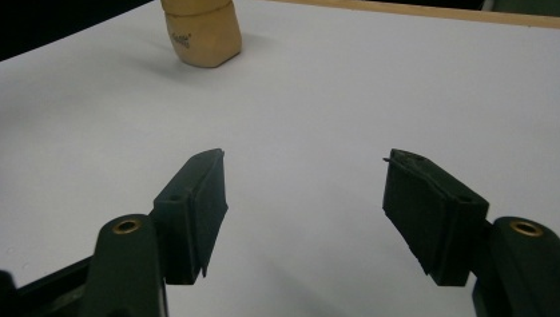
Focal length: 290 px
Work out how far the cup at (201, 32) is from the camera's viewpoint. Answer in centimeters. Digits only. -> 30.0
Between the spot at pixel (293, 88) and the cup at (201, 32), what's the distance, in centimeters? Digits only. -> 11.7
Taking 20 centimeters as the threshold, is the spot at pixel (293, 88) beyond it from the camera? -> yes
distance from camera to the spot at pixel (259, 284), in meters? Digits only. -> 0.148
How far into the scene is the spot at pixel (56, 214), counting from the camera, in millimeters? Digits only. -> 199
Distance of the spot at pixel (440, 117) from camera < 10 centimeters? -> no
